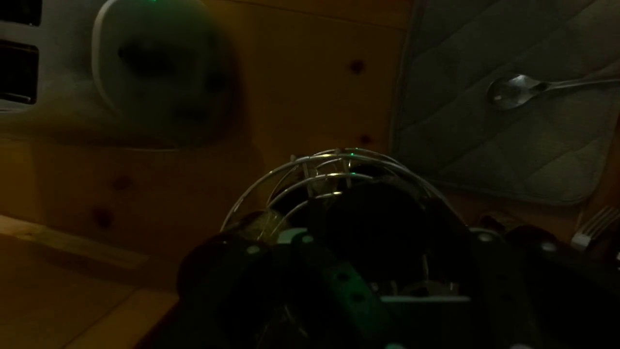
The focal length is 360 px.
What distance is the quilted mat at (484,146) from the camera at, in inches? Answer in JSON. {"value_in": 14}
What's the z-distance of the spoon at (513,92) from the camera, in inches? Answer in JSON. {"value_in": 13}
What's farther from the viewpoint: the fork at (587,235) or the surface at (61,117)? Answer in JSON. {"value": "fork at (587,235)"}
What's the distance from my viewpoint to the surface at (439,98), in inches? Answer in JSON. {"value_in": 14}
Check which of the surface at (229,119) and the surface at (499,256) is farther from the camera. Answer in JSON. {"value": "surface at (229,119)"}
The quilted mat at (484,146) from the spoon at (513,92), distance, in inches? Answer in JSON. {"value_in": 2}
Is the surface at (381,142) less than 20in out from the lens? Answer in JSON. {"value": true}
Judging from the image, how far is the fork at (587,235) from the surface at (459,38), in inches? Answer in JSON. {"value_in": 9}
